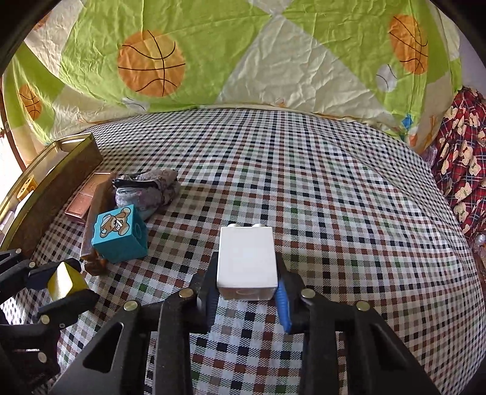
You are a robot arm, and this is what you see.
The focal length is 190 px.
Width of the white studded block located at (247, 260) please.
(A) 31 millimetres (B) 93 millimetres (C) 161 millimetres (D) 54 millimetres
A
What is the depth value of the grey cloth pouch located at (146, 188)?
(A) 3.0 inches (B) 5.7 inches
B
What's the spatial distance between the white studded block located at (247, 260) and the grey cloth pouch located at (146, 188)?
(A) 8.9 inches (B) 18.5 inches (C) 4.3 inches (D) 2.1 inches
C
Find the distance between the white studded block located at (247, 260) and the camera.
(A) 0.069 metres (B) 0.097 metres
B
